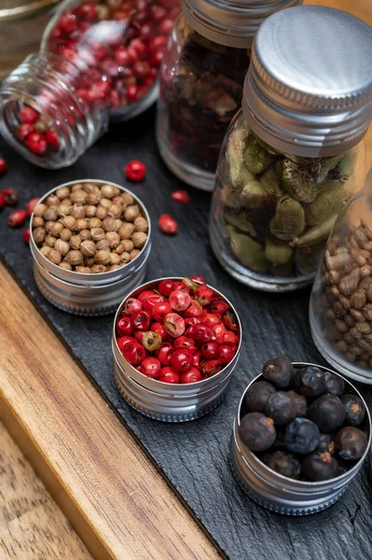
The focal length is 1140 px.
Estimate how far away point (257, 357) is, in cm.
33.4
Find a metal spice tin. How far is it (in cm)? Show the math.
Position in the image: (170, 393)
Edges: (114, 359), (220, 402)
Span in pixels = sqrt((220 - 114)**2 + (402 - 359)**2) = 114 px
Real span ~ 3.1 cm
Distance from the camera = focal length * real span / span in pixels = 1140 * 3.1 / 114 = 31.0 cm
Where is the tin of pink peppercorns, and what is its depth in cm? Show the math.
Position in the image: (181, 356)
Edges: (164, 279), (181, 421)
Span in pixels = sqrt((181 - 164)**2 + (421 - 279)**2) = 143 px
Real span ~ 3.8 cm
Distance from the camera = focal length * real span / span in pixels = 1140 * 3.8 / 143 = 30.3 cm
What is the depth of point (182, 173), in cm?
36.9
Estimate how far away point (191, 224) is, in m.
0.36
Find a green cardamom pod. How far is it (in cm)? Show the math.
Position in the image: (315, 234)
Edges: (296, 245), (337, 217)
Span in pixels = sqrt((337 - 296)**2 + (245 - 217)**2) = 50 px
Real span ~ 1.4 cm
Distance from the camera = focal length * real span / span in pixels = 1140 * 1.4 / 50 = 31.9 cm
